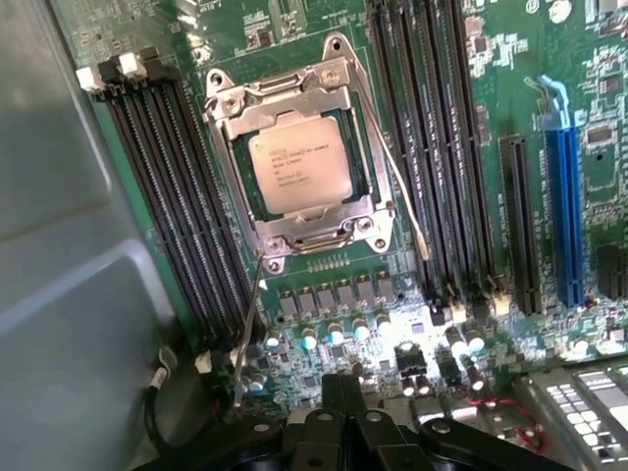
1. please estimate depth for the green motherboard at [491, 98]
about 17.2 cm
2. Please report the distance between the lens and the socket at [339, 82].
about 16.9 cm
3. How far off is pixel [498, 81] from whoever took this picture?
about 17.0 cm
